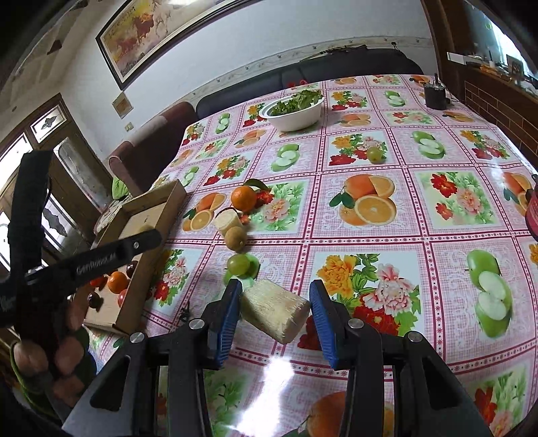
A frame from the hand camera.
How much is the width of the green grape near (238, 263)?
a: 7 millimeters b: 13 millimeters c: 4 millimeters d: 24 millimeters
d
Who is nearer to the camera, the green grape near (238, 263) or the pale peeled sugarcane chunk near (277, 311)?
a: the green grape b: the pale peeled sugarcane chunk
b
